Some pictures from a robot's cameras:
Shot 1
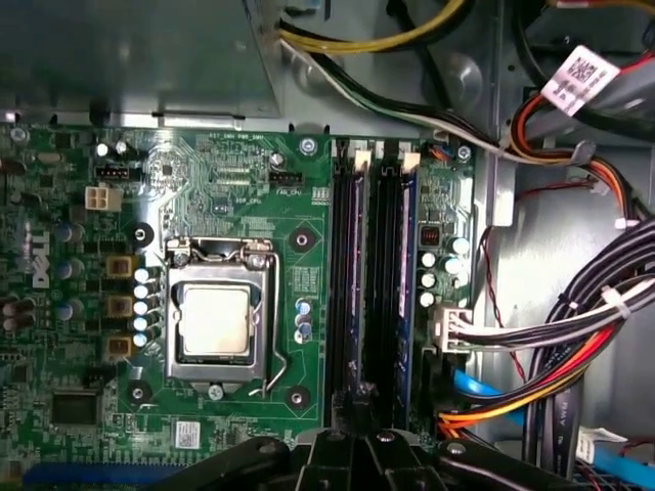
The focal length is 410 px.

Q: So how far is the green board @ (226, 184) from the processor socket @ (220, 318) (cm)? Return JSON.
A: {"estimate_cm": 6.2}
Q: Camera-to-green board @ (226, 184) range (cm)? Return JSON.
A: {"estimate_cm": 18.9}
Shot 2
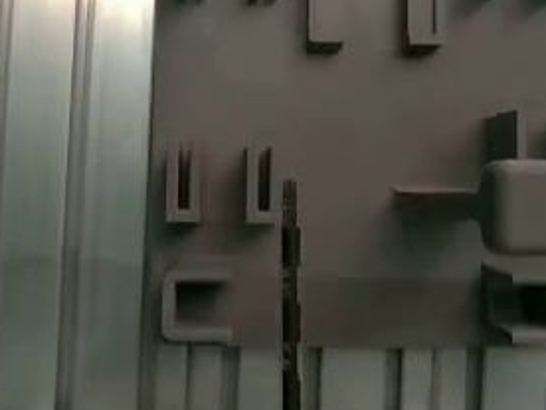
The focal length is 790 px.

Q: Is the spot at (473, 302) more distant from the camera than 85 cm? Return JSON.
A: {"estimate": false}
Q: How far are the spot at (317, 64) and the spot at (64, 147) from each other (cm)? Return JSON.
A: {"estimate_cm": 12.8}
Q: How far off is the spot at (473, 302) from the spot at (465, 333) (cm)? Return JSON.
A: {"estimate_cm": 1.6}
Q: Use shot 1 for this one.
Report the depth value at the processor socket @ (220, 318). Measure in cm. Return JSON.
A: {"estimate_cm": 18.5}
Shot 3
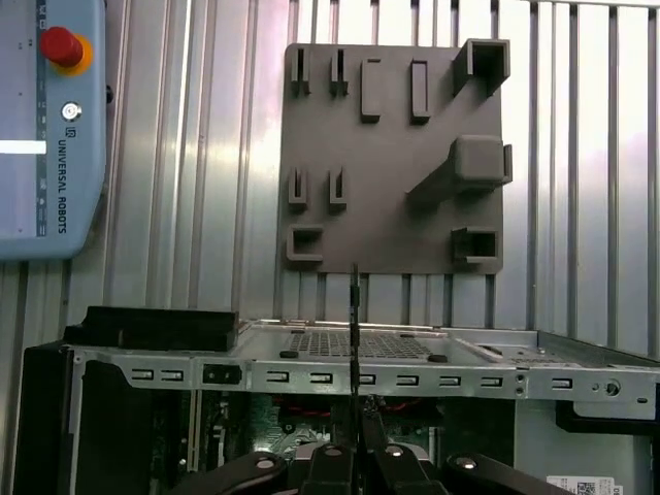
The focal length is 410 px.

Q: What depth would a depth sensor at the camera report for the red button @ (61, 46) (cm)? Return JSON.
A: {"estimate_cm": 32.2}
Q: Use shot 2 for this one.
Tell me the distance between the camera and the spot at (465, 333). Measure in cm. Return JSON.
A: {"estimate_cm": 38.2}
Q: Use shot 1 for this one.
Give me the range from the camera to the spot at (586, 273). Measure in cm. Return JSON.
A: {"estimate_cm": 14.8}
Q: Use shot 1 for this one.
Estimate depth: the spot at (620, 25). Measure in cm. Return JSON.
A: {"estimate_cm": 17.2}
